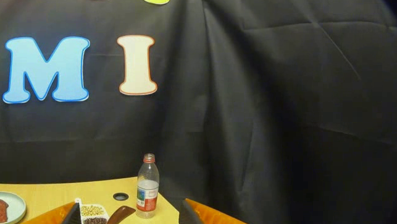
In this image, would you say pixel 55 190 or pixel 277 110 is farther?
pixel 277 110

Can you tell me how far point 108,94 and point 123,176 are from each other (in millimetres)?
401

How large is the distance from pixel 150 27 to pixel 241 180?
835mm

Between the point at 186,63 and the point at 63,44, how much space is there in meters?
0.54

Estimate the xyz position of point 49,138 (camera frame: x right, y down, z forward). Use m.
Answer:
(-0.540, 0.111, 0.574)

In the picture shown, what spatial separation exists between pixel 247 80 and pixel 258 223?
0.63m

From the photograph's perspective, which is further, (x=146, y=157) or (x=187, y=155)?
(x=187, y=155)

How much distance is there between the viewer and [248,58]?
80.6 centimetres

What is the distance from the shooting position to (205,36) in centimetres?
92.5

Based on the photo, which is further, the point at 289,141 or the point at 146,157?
the point at 289,141

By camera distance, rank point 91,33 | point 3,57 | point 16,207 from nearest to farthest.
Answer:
point 16,207, point 3,57, point 91,33

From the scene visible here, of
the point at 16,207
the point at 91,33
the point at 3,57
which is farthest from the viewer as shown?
the point at 91,33

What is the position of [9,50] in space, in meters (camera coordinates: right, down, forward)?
(-0.671, -0.290, 0.457)

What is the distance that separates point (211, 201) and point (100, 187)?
472 millimetres

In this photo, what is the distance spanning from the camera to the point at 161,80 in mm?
865

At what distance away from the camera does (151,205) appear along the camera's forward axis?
0.46 metres

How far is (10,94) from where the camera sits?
0.47 meters

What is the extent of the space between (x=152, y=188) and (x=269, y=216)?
50.8 cm

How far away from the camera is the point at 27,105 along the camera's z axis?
0.52 m

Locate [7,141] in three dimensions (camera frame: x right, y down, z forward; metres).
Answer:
(-0.679, 0.124, 0.464)

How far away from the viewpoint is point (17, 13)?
0.46 m

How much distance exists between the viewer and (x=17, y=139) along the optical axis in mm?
492

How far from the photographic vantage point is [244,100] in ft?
2.60
